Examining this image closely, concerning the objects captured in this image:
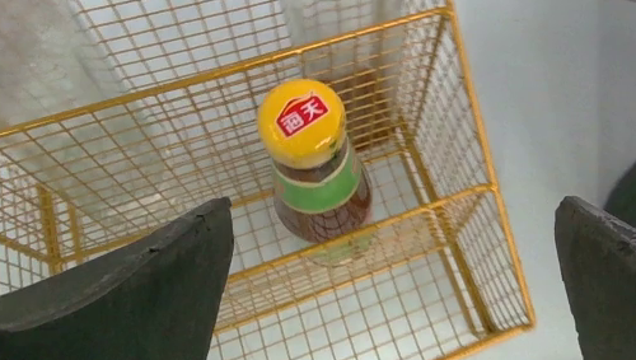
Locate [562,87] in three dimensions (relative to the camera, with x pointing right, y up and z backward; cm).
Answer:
(21.8, 8.2, -45.7)

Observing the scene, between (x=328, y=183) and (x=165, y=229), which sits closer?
(x=165, y=229)

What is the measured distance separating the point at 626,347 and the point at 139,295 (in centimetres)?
9.0

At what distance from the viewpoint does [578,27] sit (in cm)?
47.8

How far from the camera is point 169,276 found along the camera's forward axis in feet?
0.38

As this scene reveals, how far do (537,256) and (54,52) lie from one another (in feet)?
1.13

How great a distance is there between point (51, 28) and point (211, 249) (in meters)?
0.14

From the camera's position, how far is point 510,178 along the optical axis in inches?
16.96

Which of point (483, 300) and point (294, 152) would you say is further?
point (483, 300)

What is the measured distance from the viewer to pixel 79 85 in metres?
0.24

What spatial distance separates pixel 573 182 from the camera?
427mm

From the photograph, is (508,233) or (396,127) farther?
(396,127)

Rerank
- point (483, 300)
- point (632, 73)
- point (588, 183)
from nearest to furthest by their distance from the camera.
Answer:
1. point (483, 300)
2. point (588, 183)
3. point (632, 73)

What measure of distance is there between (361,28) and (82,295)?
0.18 m

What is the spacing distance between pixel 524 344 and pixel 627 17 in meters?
0.33

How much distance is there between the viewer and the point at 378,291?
1.333ft

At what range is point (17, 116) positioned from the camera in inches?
9.28

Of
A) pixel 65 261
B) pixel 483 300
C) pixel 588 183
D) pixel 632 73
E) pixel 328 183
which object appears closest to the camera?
pixel 328 183

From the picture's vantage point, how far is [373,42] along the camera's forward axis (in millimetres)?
263

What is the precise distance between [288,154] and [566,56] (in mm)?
366

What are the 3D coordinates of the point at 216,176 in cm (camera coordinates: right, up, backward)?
(-7.4, 0.4, -43.0)

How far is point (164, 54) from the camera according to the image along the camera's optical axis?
1.530ft

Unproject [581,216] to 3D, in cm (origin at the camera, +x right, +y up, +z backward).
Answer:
(6.2, -0.9, -12.2)
